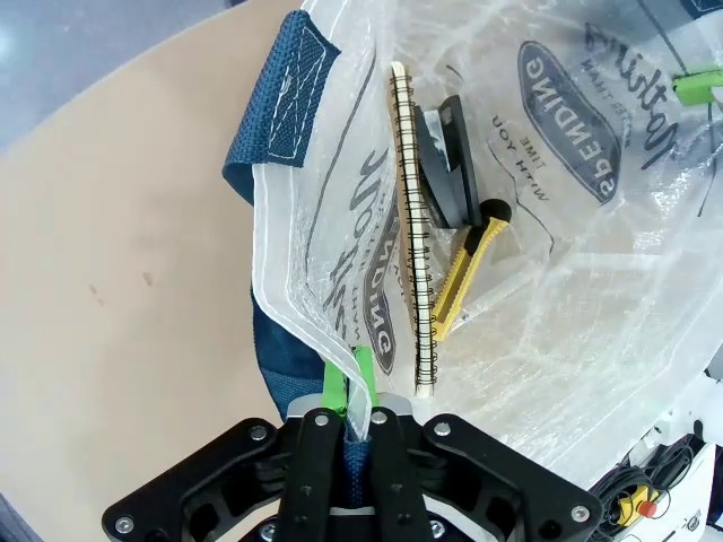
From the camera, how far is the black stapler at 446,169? ~331 millimetres
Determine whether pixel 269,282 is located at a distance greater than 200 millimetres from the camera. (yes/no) no
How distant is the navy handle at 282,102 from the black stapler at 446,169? ~245 millimetres
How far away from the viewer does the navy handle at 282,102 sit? ~109 millimetres
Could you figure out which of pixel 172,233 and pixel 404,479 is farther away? pixel 172,233
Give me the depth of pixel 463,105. ~315 millimetres
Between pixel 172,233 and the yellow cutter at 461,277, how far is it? ~259 millimetres
